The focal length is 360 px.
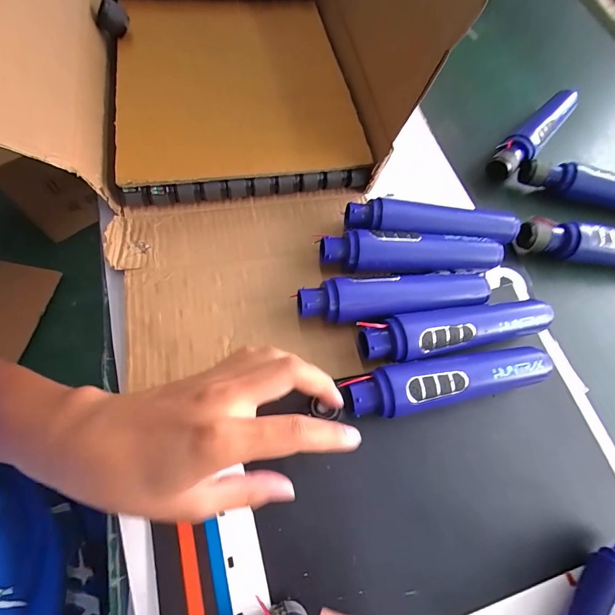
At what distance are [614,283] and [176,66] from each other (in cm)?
61.0

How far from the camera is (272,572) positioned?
0.249 meters

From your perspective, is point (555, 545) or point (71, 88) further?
point (71, 88)

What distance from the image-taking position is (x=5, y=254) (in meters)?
1.072

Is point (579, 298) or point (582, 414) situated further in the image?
point (579, 298)

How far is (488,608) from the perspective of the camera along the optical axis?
252mm

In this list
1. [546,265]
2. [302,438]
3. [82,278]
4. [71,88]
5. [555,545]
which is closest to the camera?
[302,438]

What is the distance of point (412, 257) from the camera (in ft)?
1.082

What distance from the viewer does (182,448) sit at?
0.186 m

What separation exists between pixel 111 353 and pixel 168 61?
380 millimetres

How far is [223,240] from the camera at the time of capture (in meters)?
0.348

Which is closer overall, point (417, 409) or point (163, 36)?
point (417, 409)

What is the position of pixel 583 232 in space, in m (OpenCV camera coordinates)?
(0.280, -0.077, 0.362)

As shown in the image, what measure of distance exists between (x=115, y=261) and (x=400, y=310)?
252 millimetres

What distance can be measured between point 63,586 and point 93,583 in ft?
0.095

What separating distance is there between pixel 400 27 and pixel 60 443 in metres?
0.503

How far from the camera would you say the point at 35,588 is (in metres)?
0.279

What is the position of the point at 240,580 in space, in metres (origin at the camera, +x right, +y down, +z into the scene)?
(-0.046, 0.189, 0.246)

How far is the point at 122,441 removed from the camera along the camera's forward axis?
0.192 meters

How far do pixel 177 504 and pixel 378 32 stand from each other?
0.487m

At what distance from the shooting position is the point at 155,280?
0.318 metres

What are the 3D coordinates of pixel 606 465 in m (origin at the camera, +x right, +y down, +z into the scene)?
(0.247, 0.130, 0.294)

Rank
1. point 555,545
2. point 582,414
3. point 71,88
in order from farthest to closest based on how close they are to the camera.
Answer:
point 71,88
point 582,414
point 555,545
